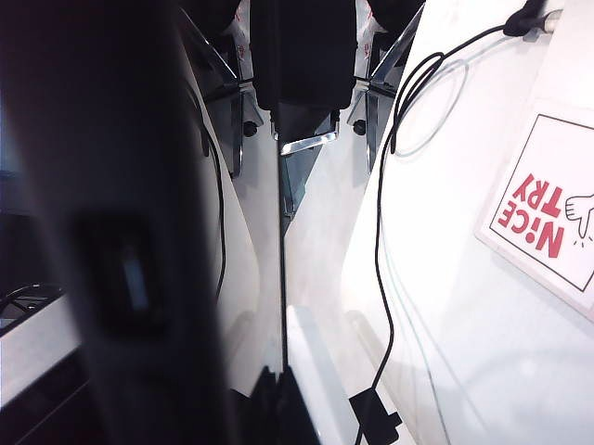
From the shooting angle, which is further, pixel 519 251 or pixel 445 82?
pixel 445 82

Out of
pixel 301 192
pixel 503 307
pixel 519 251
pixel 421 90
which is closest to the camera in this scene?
pixel 519 251

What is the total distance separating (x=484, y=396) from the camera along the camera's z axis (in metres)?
0.294

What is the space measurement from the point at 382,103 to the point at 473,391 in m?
1.521

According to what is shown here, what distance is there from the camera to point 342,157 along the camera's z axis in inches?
84.93

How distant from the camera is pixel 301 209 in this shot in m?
2.783

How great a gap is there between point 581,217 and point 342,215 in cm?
188.8

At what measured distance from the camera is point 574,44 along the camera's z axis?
0.236 meters

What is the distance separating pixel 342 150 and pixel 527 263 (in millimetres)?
1951

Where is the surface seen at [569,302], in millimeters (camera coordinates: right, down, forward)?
(140, 43, 222)

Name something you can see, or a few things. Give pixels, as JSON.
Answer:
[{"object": "black charging cable", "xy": [378, 269]}]

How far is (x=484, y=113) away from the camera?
327mm

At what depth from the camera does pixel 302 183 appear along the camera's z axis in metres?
2.775

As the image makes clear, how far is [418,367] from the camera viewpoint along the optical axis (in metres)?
0.368

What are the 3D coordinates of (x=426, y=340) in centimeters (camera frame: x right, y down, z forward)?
(10.6, 10.3, 36.3)

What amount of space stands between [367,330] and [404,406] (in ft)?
0.306

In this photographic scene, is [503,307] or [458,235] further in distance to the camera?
[458,235]

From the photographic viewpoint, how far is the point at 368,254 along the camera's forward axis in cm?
47.4
